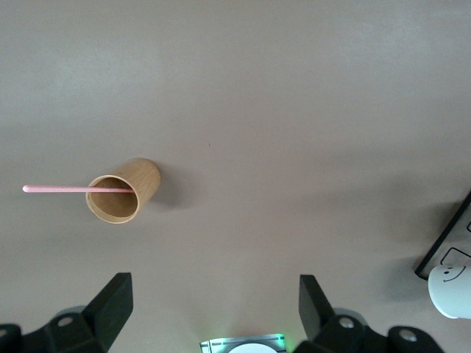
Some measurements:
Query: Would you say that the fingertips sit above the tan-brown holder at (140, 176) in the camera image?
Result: No.
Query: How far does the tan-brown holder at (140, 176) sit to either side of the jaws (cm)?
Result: Approximately 14.7 cm left.
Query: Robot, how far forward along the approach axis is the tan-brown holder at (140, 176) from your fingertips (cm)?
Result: The tan-brown holder at (140, 176) is 31.3 cm ahead.
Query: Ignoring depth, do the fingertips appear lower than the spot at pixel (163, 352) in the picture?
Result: No.
